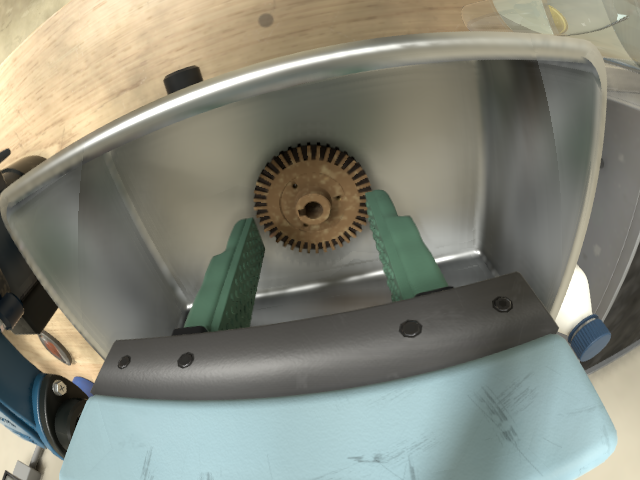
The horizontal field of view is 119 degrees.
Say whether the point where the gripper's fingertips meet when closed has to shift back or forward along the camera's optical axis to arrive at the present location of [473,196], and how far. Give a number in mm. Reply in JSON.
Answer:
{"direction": "forward", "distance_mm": 24}

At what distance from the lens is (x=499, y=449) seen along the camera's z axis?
3.3cm

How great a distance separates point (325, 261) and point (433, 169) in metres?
0.089

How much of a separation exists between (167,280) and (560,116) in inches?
9.63

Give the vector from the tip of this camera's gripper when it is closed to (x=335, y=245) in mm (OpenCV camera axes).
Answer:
(13, 13, 41)

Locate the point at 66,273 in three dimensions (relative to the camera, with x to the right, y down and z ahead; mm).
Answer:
(-122, 16, 113)

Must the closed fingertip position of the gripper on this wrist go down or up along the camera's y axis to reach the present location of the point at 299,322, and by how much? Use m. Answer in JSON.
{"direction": "down", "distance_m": 0.027}

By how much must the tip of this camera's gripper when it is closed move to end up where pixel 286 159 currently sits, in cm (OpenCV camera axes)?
(-1.4, -3.3, 0.4)

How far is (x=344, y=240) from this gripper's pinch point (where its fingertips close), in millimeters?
39

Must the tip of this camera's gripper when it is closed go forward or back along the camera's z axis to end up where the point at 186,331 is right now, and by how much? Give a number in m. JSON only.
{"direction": "back", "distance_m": 0.068}

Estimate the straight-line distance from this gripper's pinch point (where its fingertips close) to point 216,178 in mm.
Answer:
62

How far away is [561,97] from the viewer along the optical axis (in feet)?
0.269

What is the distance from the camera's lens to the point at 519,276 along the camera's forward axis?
61 millimetres

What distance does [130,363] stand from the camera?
6.4cm

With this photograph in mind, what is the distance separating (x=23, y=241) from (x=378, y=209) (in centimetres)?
15.8

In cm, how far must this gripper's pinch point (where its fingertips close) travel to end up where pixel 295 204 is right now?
2.1

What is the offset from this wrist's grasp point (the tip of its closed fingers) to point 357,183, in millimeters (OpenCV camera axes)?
(24, -22, 12)

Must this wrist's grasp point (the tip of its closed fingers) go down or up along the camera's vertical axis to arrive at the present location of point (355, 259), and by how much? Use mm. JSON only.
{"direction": "down", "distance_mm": 22}

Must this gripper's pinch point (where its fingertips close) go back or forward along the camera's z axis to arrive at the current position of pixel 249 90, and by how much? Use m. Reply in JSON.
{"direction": "back", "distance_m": 0.085}

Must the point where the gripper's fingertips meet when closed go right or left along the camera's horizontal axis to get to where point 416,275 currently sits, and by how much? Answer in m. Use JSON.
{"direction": "right", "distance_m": 0.032}
